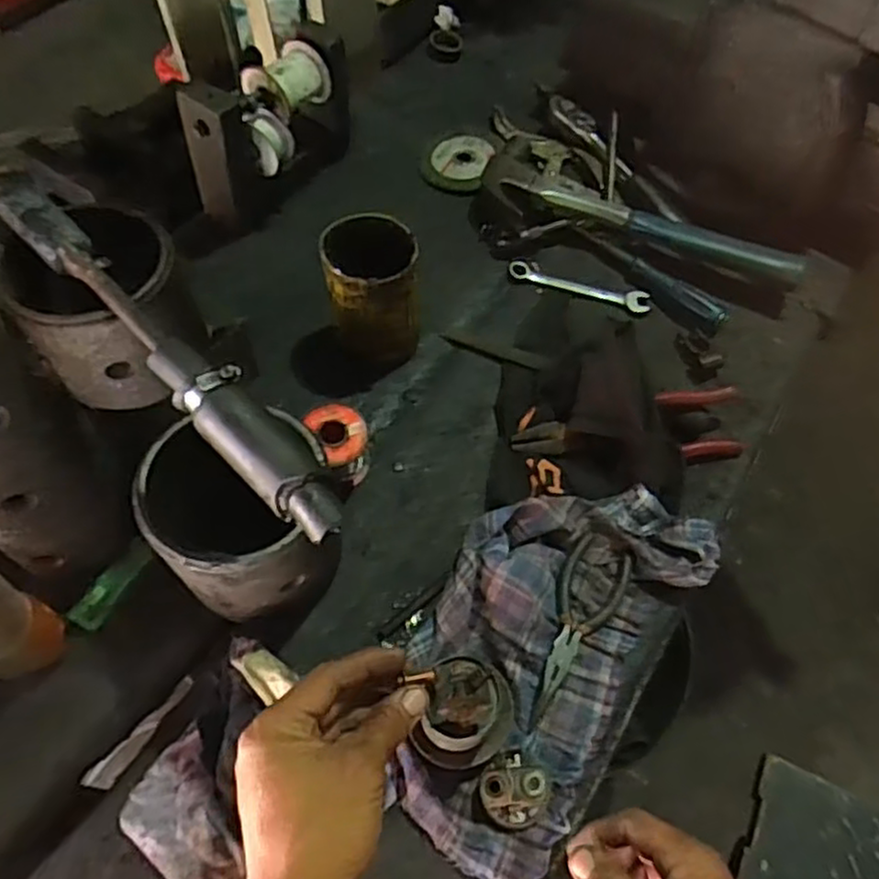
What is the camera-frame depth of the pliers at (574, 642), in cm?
54.2
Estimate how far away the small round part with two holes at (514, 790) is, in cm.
47.6
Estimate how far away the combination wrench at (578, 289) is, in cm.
71.3
